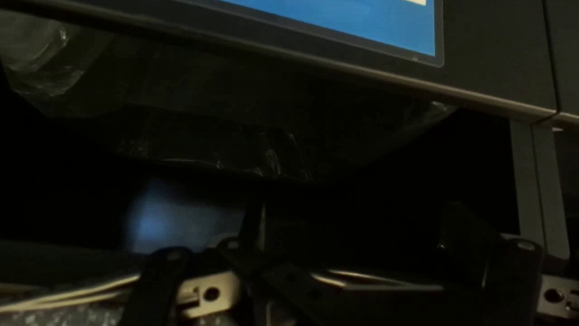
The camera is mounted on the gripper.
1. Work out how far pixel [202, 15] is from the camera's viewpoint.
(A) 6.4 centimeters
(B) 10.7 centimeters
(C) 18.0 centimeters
(C)
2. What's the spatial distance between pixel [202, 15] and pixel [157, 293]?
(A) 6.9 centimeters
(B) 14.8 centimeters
(B)
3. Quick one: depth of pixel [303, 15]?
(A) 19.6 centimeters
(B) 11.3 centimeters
(A)
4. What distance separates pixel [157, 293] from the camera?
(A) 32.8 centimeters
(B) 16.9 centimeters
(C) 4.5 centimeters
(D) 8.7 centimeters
(D)
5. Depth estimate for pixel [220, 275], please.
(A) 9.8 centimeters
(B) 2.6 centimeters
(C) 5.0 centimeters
(A)
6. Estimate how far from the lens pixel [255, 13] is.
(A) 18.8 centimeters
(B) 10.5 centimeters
(A)
